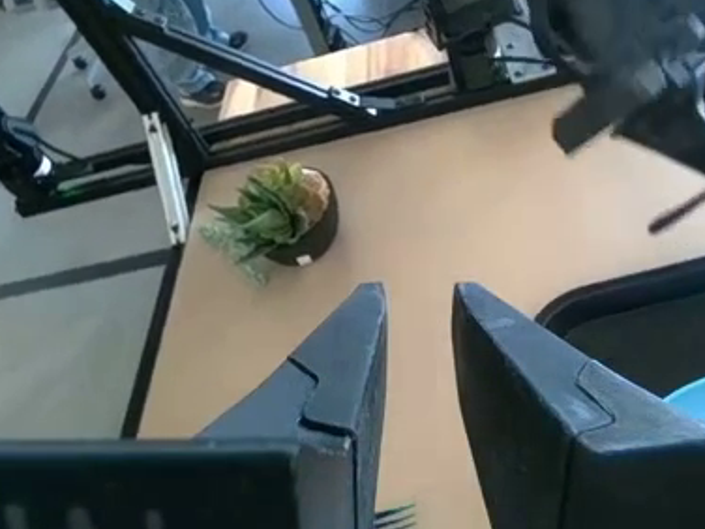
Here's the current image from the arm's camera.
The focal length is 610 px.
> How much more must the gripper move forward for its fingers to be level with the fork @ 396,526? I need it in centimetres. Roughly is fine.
~23 centimeters
